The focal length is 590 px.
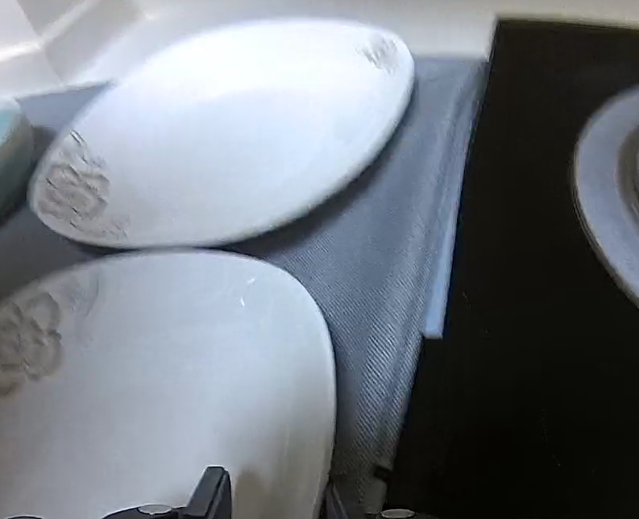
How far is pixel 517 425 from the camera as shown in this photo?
0.184 m

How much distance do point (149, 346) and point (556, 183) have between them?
0.611 feet

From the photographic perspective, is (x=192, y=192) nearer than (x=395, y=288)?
No

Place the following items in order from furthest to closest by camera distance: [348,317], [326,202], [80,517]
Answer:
[326,202] → [348,317] → [80,517]

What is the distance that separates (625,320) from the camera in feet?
0.656

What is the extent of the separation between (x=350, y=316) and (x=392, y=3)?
0.331 meters

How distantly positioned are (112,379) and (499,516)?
14.3 cm

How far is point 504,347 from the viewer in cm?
20.6

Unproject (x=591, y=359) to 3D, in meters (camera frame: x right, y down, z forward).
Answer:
(0.094, 0.031, 0.193)

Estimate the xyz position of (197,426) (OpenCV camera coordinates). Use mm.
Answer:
(-39, 53, 187)

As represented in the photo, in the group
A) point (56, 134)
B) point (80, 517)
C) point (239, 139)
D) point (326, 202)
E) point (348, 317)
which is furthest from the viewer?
point (56, 134)

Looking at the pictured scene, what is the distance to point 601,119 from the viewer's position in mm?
280

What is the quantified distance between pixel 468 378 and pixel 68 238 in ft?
0.746

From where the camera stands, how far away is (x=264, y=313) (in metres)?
0.218

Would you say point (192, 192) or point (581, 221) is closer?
point (581, 221)

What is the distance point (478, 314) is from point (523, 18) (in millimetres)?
273

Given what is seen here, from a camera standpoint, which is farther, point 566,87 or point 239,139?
point 239,139

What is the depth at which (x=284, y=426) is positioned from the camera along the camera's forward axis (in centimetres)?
17.6

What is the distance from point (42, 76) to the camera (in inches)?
19.80

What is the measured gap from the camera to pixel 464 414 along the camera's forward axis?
0.191 meters

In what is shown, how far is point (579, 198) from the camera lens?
245mm

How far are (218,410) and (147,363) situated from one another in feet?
0.132

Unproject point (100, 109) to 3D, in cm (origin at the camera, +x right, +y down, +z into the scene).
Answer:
(-14.3, -10.3, 38.1)
